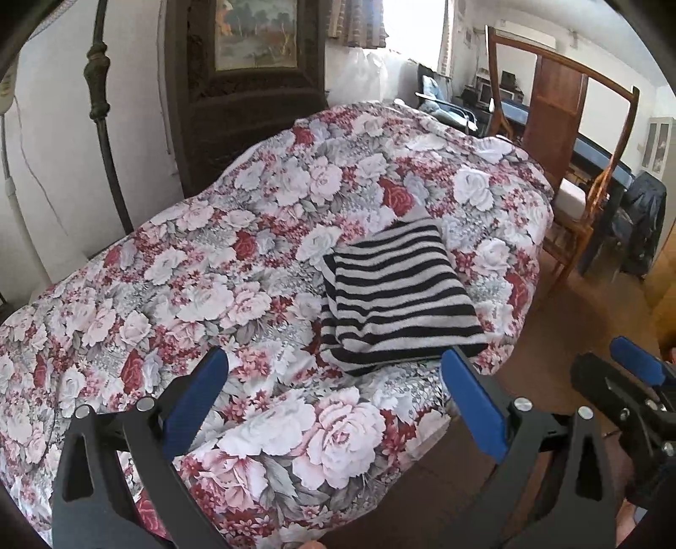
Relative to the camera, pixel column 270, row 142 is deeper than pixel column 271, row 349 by 25.7 cm.
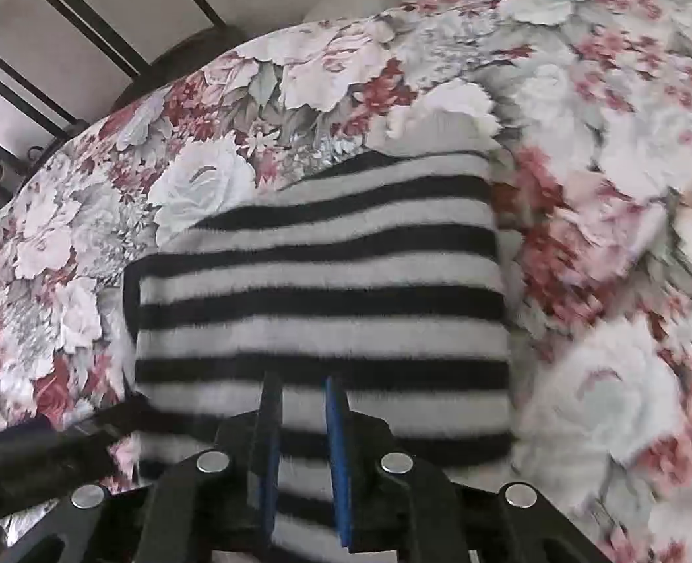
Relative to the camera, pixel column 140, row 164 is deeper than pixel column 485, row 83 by 8.0 cm.
